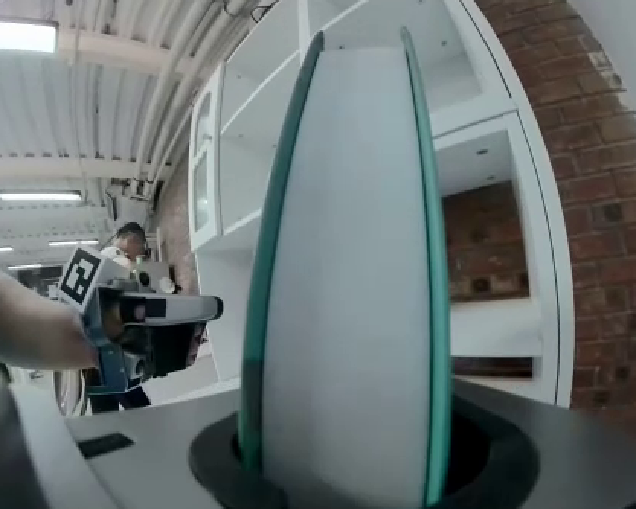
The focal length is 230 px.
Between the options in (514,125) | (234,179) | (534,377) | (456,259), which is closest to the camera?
(514,125)

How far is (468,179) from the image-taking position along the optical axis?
0.324m

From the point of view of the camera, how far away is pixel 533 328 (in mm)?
193

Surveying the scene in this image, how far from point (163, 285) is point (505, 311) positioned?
238.9 centimetres

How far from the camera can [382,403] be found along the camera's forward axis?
57 mm

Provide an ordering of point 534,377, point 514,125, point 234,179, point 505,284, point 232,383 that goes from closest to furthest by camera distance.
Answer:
point 514,125 → point 534,377 → point 505,284 → point 234,179 → point 232,383

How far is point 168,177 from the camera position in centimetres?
285.1

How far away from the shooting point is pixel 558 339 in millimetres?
138

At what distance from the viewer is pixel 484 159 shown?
24.7 centimetres

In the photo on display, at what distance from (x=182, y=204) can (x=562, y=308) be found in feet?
8.951

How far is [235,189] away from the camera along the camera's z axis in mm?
700

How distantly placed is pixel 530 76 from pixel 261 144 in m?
0.798

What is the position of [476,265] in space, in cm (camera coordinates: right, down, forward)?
(35.6, 2.4, 44.3)

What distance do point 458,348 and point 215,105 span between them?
3.009ft

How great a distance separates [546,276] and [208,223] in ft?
2.563

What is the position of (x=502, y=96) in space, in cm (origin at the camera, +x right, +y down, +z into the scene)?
(18.3, -17.1, 16.6)

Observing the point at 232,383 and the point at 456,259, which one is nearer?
the point at 456,259

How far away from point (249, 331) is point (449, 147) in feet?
0.879

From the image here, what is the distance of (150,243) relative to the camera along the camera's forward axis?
321.1 centimetres

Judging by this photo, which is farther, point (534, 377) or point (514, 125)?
point (534, 377)

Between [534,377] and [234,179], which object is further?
[234,179]

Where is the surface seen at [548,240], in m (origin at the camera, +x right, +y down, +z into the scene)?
(0.211, -0.016, 0.149)

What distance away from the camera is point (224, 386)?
76.2 cm
